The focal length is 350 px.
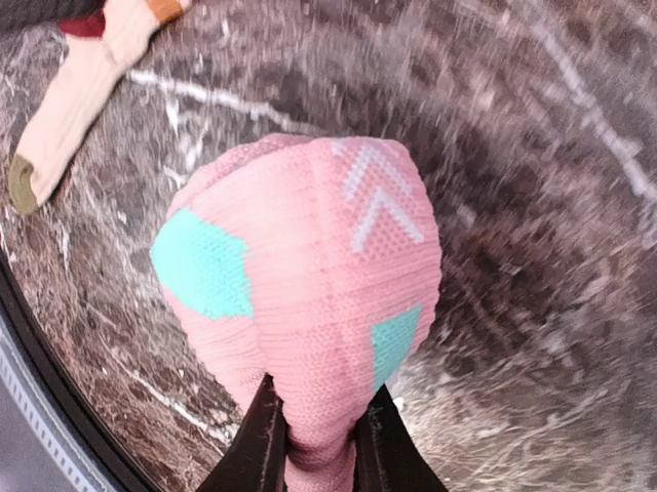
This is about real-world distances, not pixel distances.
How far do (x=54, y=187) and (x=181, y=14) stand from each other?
0.159 meters

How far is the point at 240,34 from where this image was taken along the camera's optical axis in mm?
180

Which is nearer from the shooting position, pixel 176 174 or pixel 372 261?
pixel 372 261

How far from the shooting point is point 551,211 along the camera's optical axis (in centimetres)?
13.4

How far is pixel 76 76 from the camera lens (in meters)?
0.212

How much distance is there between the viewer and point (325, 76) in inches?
6.48

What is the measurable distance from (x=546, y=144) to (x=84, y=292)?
0.290m

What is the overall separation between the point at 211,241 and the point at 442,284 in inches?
4.22

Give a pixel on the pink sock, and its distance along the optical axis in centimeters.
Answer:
[309, 288], 6.6 centimeters

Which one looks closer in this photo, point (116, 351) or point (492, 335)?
point (492, 335)

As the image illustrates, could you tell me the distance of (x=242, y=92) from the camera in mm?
177

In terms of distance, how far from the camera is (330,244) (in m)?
0.066

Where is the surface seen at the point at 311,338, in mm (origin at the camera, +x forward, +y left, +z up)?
(65, 1, -18)

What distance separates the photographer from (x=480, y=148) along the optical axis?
5.66 inches

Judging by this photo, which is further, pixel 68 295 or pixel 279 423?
pixel 68 295

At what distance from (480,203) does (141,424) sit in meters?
0.238

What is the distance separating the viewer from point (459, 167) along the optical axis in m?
0.146

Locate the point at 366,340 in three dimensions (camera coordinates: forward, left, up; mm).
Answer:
(67, -9, -19)
